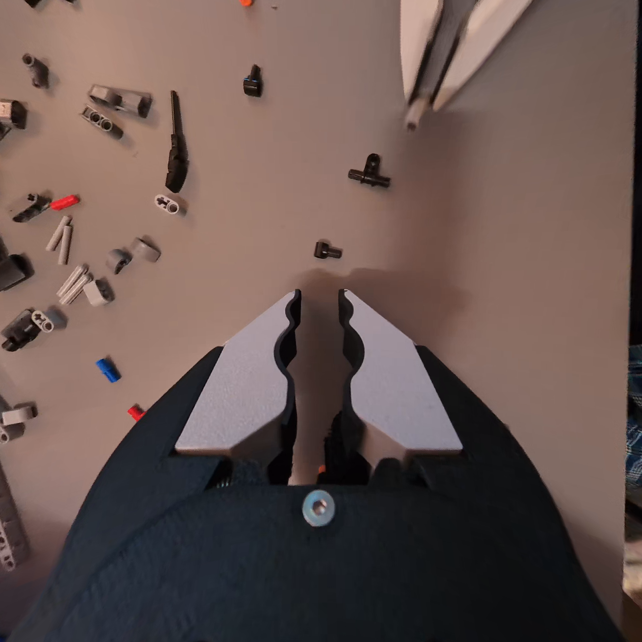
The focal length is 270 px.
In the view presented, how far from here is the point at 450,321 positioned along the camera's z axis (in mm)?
159

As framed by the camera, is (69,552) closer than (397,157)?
Yes

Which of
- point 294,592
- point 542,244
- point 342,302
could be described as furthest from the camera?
point 542,244

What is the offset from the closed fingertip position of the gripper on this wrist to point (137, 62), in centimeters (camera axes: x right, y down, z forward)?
(-11.0, -13.9, 1.0)

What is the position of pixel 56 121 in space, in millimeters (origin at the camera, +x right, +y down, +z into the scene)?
(-162, -122, 165)

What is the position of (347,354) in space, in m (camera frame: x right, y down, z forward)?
(0.011, 0.014, 0.109)

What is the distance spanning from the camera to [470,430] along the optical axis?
0.067 meters

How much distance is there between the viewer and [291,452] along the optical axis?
0.164m

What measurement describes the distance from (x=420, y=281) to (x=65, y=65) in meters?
0.251

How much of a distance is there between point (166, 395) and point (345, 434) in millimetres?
52

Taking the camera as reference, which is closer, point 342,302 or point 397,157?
point 342,302

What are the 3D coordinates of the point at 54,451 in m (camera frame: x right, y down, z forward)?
(-0.169, 0.083, 0.171)

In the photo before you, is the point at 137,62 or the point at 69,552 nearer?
the point at 69,552

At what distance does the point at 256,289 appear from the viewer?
16.3 centimetres

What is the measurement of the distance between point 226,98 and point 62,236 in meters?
0.129

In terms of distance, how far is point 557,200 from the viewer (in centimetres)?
15.4

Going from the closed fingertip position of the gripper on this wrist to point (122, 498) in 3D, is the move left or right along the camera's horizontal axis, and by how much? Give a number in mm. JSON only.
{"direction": "left", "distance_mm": 40}

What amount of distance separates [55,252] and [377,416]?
0.215m

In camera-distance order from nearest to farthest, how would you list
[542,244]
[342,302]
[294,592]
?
[294,592] → [342,302] → [542,244]

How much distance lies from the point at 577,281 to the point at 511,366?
2.40 inches

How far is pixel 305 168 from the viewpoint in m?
0.160

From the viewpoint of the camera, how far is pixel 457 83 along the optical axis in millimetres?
109

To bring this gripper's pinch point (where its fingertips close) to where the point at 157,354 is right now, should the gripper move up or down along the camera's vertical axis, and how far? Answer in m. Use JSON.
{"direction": "down", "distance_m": 0.036}

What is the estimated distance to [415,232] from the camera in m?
0.158

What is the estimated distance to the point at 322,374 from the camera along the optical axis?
0.534ft

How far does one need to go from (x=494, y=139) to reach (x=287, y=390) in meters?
0.182

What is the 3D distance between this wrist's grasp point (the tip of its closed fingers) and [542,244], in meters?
0.131
